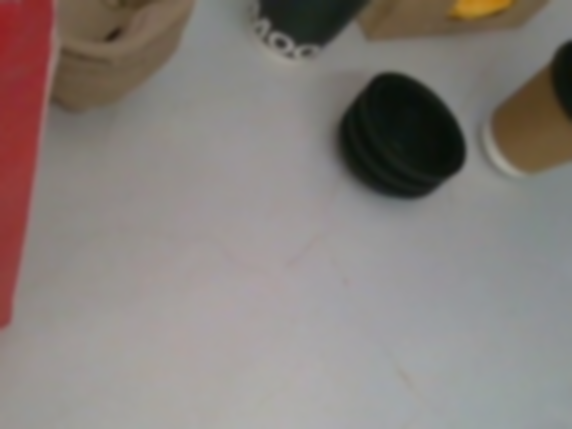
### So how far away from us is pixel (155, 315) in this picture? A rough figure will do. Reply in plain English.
Estimated at 35 centimeters.

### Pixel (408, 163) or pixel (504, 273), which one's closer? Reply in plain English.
Going with pixel (408, 163).

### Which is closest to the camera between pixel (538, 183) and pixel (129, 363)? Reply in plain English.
Pixel (129, 363) is closer to the camera.

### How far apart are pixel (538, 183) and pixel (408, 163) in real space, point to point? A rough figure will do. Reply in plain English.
About 19 centimeters, straight-line.

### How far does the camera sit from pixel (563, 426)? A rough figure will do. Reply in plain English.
It's 45 centimeters away.

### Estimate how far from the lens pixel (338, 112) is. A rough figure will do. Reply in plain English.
48 centimeters from the camera.

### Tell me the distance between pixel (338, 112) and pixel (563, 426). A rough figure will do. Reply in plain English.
It's about 29 centimeters.

